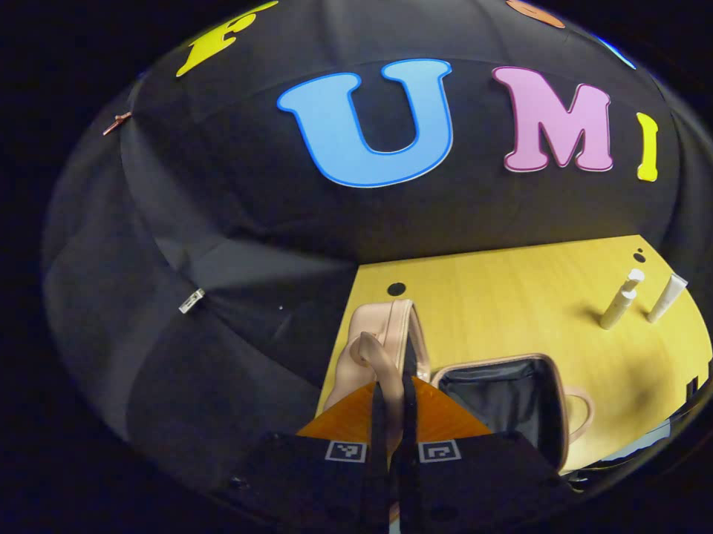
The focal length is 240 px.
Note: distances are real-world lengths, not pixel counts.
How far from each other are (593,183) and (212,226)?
1115mm

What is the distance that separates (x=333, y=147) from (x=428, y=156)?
20.1 centimetres

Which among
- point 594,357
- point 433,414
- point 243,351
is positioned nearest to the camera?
point 433,414

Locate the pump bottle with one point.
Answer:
[620, 300]

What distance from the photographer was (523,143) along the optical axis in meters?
0.371

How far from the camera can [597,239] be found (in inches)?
20.81

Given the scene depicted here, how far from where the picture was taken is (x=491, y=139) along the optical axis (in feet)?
1.270

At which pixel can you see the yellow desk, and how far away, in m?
[515, 311], 0.493 m

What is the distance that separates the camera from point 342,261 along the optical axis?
777 millimetres

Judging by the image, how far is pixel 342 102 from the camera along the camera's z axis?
356 mm

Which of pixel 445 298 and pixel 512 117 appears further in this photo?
pixel 445 298

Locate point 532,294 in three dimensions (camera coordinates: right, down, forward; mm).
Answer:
(459, 82, 509)

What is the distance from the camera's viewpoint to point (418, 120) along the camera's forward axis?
37.9 centimetres

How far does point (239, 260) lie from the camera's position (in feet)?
2.308

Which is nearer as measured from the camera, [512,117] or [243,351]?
[512,117]

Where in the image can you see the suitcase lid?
(385, 341)

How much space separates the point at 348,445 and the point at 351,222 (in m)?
0.602

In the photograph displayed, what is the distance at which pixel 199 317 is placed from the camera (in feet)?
2.009

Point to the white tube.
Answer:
(666, 297)

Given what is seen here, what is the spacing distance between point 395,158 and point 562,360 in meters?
0.624

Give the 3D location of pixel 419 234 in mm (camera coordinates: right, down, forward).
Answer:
(172, -103, 650)
